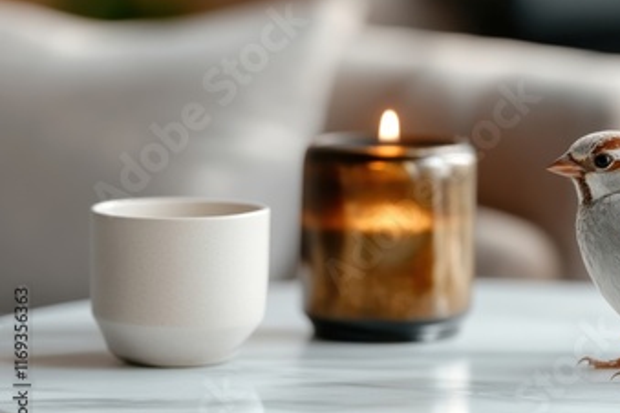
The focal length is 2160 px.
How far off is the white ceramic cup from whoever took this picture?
Approximately 86.0cm.
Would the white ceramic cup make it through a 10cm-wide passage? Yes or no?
Yes.
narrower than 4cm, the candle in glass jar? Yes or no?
No.
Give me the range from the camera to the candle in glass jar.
Approximately 93.6cm.
